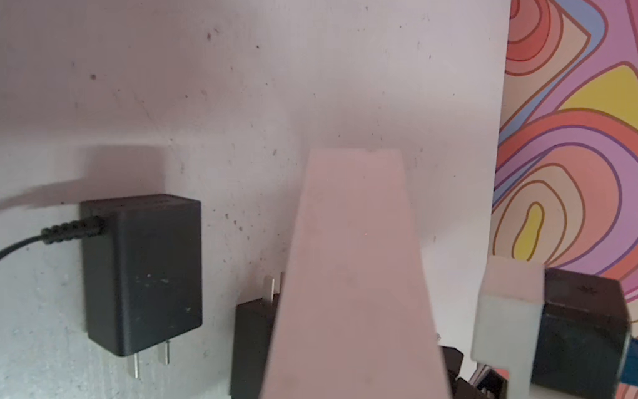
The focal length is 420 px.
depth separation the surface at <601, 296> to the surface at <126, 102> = 0.038 meters
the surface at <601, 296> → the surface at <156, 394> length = 0.183 meters
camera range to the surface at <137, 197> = 0.171 meters
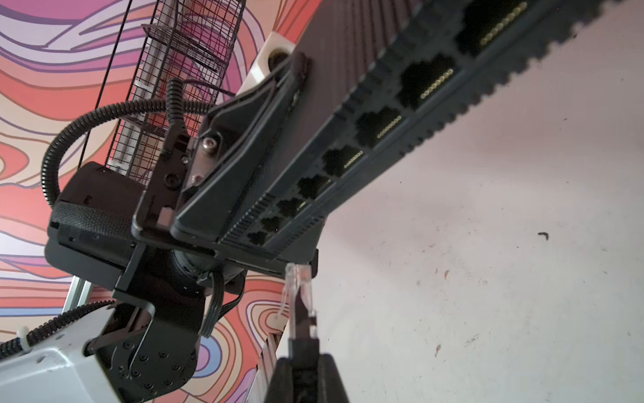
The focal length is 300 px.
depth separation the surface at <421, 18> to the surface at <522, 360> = 0.159 meters
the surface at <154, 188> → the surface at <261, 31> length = 0.484 meters
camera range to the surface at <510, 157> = 0.274 meters
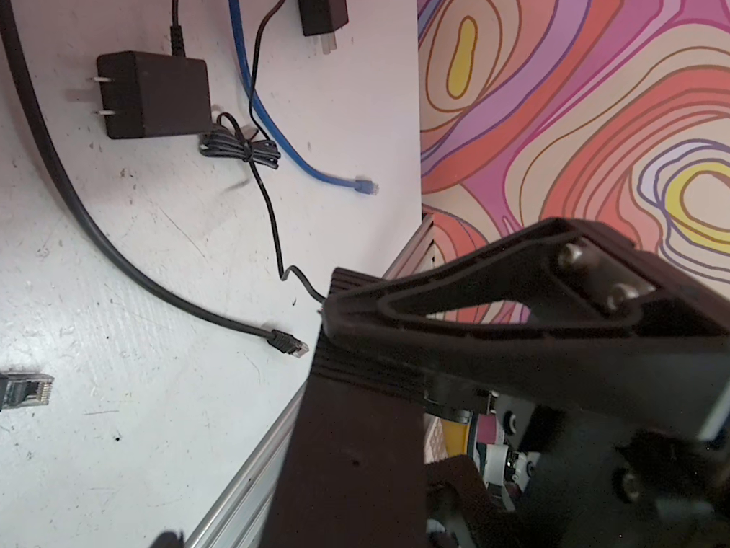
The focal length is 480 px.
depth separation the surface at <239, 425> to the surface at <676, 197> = 0.326 meters
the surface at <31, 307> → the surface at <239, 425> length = 0.186 meters
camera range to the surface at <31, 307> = 0.190 meters
